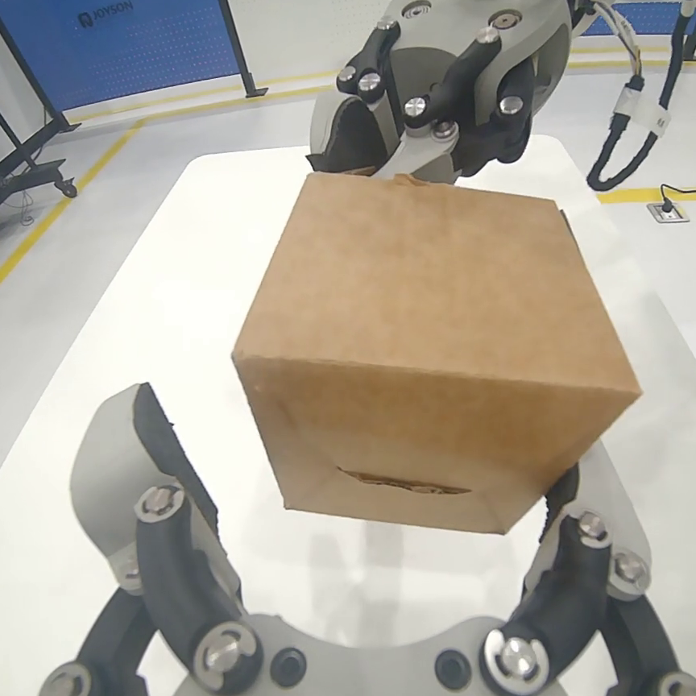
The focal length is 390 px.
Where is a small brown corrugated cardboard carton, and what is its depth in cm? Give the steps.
Position in the image: (430, 355)
Edges: (242, 329), (636, 381)
Apparent size = √((636 − 242)² + (381 − 329)²) = 397 px
Physical size ≈ 7.8 cm
Distance = focal length × physical size ÷ apparent size = 390 × 7.8 ÷ 397 = 7.7 cm
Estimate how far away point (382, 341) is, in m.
0.08
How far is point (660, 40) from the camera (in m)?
2.25
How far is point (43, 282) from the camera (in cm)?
159.4
